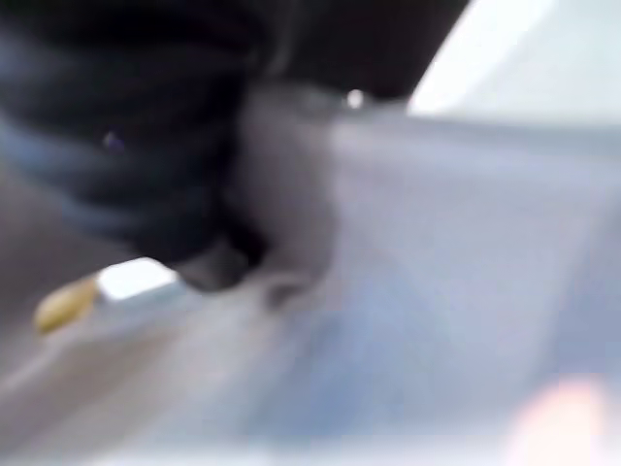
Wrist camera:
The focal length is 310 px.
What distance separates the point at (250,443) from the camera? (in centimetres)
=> Roughly 10.8 cm.
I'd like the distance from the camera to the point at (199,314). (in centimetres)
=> That's 14.0 cm.
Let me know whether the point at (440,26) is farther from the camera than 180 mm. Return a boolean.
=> False
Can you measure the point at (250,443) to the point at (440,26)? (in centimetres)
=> ~14.7 cm
